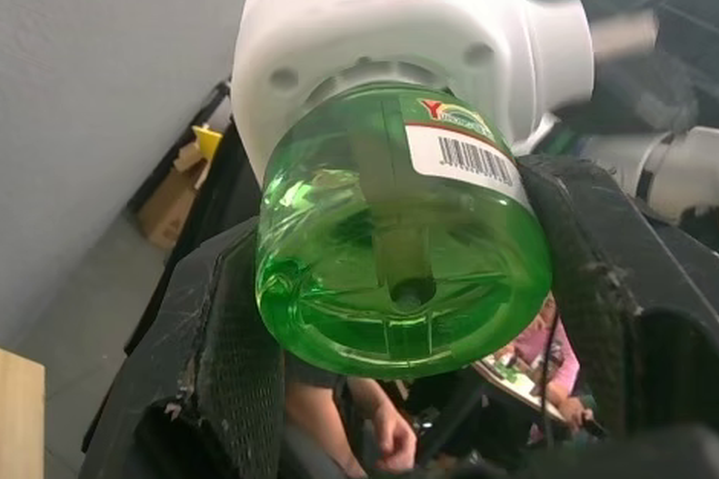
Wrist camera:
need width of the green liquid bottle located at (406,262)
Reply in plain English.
Looks like 0.04 m.
